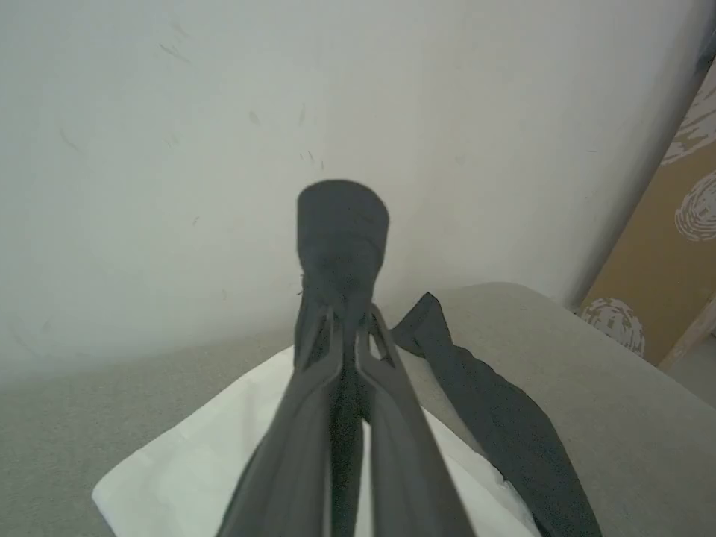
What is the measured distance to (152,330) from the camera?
537 mm

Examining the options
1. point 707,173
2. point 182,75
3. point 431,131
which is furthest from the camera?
point 707,173

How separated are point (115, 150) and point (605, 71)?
2.854ft

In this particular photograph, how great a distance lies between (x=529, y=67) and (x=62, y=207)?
28.37 inches

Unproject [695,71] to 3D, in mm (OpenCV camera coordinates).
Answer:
(844, -492, 854)

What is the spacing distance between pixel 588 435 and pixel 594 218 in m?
0.754

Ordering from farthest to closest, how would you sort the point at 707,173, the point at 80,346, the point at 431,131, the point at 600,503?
the point at 707,173 → the point at 431,131 → the point at 80,346 → the point at 600,503

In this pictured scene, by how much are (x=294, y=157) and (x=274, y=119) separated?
5.8 cm

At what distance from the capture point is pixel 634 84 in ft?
2.523

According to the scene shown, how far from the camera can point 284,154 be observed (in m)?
0.497

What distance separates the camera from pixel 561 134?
74.1 cm

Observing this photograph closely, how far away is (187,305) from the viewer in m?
0.543

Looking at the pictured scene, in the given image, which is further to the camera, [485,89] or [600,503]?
[485,89]

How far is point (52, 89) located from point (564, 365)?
68.2 centimetres

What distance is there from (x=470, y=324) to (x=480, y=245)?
11.26 inches

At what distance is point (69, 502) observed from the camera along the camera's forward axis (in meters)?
0.288

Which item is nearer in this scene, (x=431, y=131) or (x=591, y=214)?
(x=431, y=131)

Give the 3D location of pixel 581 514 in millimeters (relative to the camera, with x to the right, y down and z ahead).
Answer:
(196, 217, 317)

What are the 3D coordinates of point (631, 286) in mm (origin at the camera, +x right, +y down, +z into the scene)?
(745, 48, 980)

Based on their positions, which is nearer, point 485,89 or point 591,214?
point 485,89

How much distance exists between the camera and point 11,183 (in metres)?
0.376

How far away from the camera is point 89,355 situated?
1.679 ft

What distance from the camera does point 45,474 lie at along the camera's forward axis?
0.306 meters
